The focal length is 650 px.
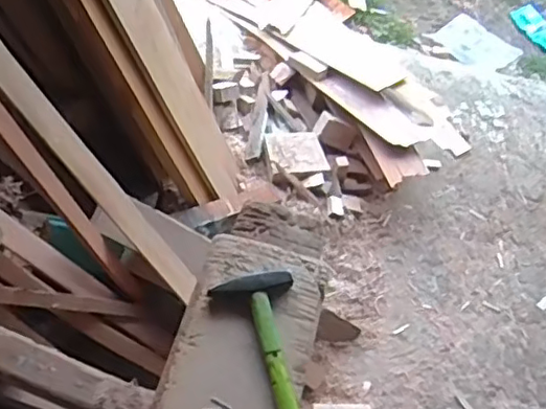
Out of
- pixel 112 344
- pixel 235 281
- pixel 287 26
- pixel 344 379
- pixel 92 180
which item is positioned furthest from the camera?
pixel 287 26

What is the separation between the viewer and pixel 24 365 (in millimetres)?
741

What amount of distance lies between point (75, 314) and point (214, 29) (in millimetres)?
1093

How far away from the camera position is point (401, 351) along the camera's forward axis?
1.421 metres

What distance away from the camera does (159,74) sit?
118.3 cm

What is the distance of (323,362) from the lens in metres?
1.371

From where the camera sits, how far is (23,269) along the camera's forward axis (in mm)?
1016

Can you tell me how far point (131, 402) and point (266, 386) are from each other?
183mm

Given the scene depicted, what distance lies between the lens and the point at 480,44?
79.90 inches

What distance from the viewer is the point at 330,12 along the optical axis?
1.982m

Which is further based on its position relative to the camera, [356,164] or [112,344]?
[356,164]

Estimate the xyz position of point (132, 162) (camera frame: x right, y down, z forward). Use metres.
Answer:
(-0.306, -0.091, 1.396)

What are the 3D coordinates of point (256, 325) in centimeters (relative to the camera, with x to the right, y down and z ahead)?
(-1.7, 12.5, 67.6)

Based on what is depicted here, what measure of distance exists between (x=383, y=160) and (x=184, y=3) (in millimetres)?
931

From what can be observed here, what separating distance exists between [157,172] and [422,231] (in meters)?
0.651

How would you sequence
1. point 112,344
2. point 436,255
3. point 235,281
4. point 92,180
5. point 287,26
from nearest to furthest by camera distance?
point 235,281
point 92,180
point 112,344
point 436,255
point 287,26

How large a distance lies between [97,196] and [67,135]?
0.346ft

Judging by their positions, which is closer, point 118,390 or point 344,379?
point 118,390

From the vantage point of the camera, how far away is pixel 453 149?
171.0cm

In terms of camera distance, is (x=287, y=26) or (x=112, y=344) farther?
(x=287, y=26)

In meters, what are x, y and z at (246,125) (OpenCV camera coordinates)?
(-0.068, -0.201, 1.631)

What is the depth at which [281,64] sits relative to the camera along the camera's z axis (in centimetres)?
174.3

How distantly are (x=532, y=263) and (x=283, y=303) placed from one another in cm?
106.0
